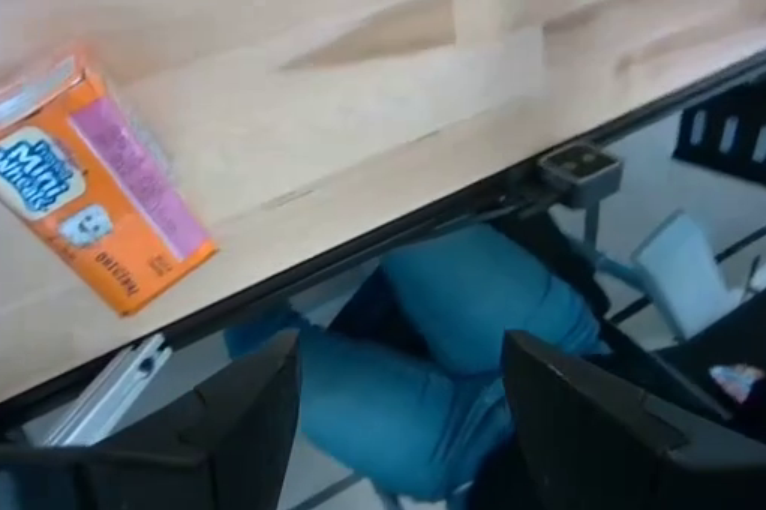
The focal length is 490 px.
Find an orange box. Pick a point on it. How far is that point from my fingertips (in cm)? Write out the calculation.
Where the fingertips would meet: pixel (409, 353), depth ≈ 11.0 cm
Orange box: pixel (50, 143), depth ≈ 13.7 cm
Forward = object depth - fingertip depth = 13.7 - 11.0 = 2.7 cm
Right of the fingertips ≈ -10.0 cm
Down from the fingertips ≈ -5.5 cm
Distance = sqrt(forward^2 + right^2 + down^2) = sqrt(2.7^2 + (-10.0)^2 + (-5.5)^2) = 11.7 cm
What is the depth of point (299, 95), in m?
0.284
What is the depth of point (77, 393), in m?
0.316
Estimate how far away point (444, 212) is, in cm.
37.2
